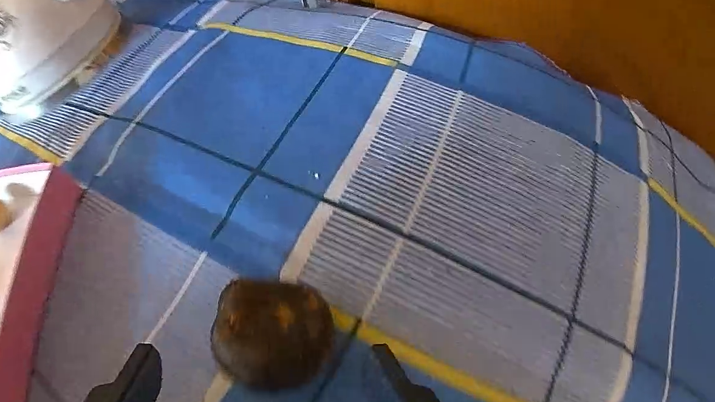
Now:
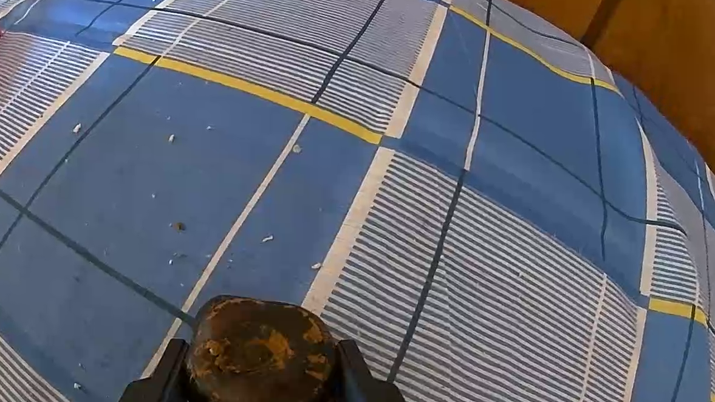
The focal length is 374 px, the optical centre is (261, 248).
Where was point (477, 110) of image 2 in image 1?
[668, 368]
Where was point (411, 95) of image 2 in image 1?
[625, 369]
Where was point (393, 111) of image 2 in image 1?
[609, 399]
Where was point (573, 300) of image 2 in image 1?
out of view
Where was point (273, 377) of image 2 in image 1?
out of view
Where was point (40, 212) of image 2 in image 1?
out of view
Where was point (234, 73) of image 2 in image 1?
[464, 362]
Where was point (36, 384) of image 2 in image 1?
out of view
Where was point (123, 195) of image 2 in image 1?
out of view
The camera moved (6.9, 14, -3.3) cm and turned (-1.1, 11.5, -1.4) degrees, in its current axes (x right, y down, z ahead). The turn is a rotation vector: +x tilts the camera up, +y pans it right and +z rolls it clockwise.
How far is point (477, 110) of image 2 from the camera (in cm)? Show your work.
In image 1: (668, 368)
Lens distortion: too large to triangulate
Estimated depth ≈ 16.9 cm
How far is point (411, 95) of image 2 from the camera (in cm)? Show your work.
In image 1: (625, 369)
Lens distortion: too large to triangulate
Estimated depth ≈ 17.3 cm
